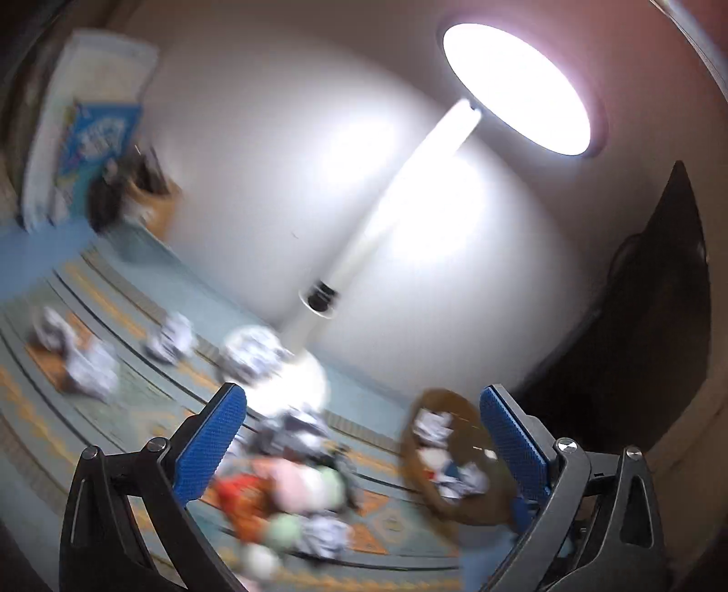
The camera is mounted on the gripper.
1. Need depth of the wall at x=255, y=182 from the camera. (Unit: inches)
around 14.5 inches
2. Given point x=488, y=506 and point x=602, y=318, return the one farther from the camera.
point x=488, y=506
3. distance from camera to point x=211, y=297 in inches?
around 17.0 inches
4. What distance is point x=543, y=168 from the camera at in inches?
around 12.4 inches
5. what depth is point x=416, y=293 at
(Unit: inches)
around 16.5 inches
